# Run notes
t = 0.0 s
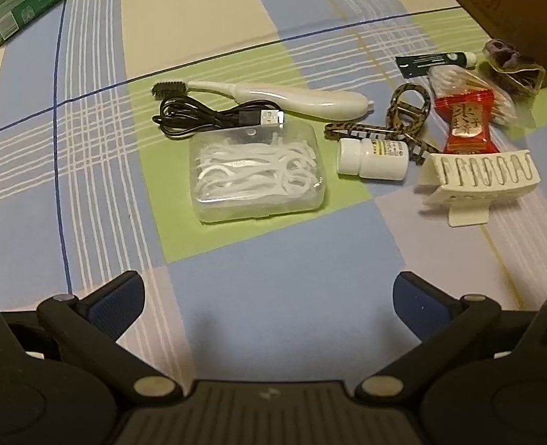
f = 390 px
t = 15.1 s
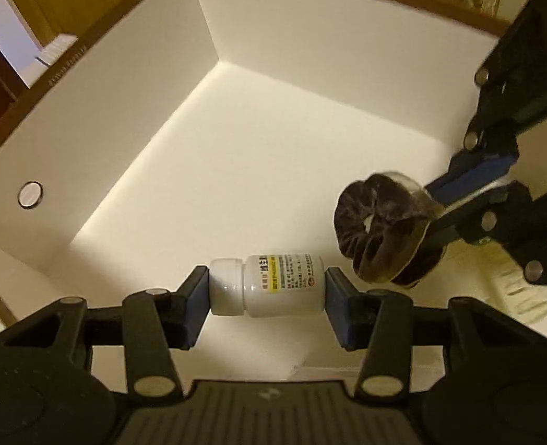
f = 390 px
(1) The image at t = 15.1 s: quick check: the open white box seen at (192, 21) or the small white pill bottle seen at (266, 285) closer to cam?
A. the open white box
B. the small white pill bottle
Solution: B
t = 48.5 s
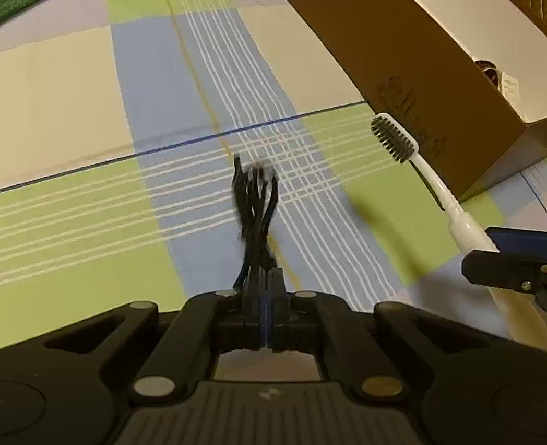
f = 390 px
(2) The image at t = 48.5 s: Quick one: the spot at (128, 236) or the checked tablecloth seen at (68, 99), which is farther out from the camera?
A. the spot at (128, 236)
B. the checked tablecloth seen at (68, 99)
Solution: B
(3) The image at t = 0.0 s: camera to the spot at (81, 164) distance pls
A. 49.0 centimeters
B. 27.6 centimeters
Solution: B
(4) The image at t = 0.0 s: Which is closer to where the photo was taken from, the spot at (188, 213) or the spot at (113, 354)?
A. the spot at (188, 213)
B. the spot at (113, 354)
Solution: B
